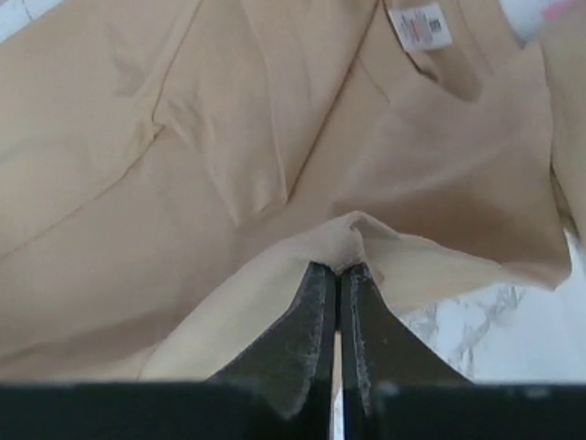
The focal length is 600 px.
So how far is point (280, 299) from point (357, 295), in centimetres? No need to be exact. About 5 cm, straight-line.
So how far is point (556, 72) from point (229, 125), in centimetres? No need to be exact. About 20 cm, straight-line.
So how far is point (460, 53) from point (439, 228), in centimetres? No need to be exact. About 10 cm, straight-line.
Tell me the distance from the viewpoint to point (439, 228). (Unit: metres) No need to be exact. Approximately 0.28 m.
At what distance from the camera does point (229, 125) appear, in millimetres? Close to 371 mm.
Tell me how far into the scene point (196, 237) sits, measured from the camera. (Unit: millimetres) Close to 387 mm.
